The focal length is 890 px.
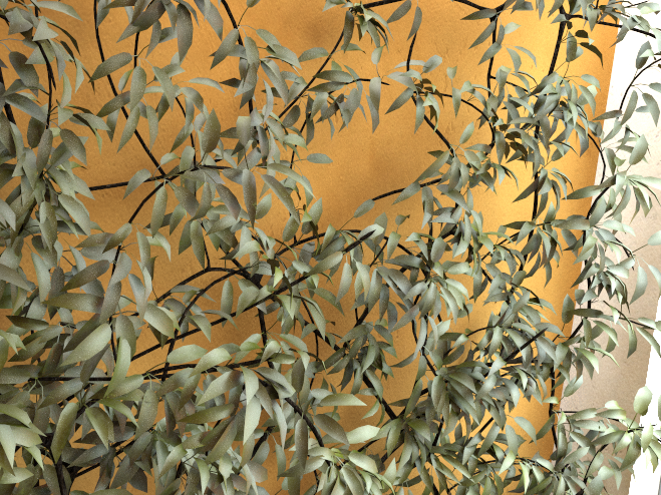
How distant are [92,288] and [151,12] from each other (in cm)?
45

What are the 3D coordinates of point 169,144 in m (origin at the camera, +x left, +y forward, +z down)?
(0.31, 1.72, -0.20)

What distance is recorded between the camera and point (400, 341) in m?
2.06

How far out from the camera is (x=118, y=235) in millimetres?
1183

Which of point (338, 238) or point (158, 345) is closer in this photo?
point (158, 345)

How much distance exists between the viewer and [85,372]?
49.1 inches

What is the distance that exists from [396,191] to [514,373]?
0.45m

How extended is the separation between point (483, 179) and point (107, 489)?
990 mm

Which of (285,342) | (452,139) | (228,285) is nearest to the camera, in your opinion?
(228,285)

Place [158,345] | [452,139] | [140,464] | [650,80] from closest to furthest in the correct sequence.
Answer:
[140,464] → [158,345] → [452,139] → [650,80]

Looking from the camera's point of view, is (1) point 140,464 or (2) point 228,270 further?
(2) point 228,270

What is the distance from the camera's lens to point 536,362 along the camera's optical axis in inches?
76.2

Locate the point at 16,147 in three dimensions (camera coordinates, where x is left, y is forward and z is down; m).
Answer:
(0.46, 1.31, -0.15)

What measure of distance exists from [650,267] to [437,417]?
1.99 ft

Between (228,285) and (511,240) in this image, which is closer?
(228,285)

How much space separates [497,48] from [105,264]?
3.58 ft

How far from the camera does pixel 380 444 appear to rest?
203 cm

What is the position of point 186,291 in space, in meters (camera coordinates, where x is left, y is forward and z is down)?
(0.24, 1.49, 0.07)

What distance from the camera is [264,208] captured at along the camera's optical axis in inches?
62.1

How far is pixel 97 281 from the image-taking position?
4.80 feet

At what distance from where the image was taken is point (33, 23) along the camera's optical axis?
3.86ft

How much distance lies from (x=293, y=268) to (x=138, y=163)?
351 mm

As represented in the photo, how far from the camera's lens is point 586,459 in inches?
89.5
